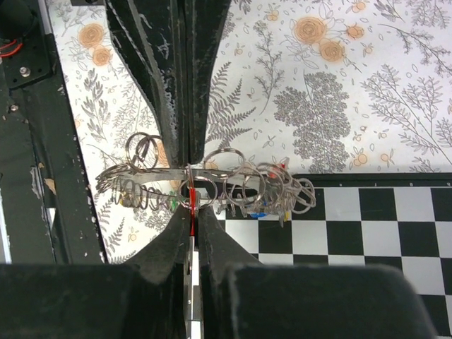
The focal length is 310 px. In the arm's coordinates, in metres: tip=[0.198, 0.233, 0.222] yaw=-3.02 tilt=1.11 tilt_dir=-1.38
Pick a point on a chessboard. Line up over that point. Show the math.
Chessboard: at (406, 222)
Spot straight below the gripper: (224, 229)
Offset right in the image ≈ 0.189 m
Offset up in the image ≈ 0.004 m
Image right, in the arm's axes = (cos(yaw), sin(yaw)) = (cos(-3.02), sin(-3.02)) = (-0.993, -0.121)
Image up, in the arm's axes = (-sin(yaw), cos(yaw)) = (0.121, -0.993)
Move = offset right * image right + offset up * image up = 0.189 * (-0.993, -0.121) + 0.004 * (0.121, -0.993) = (-0.187, -0.027) m
New position = tip + move = (0.198, 0.233) + (-0.187, -0.027) = (0.011, 0.206) m
Length of the move = sqrt((-0.187)^2 + (-0.027)^2) = 0.189 m
Lined up already (within 0.02 m)? 0.189 >= 0.02, so no
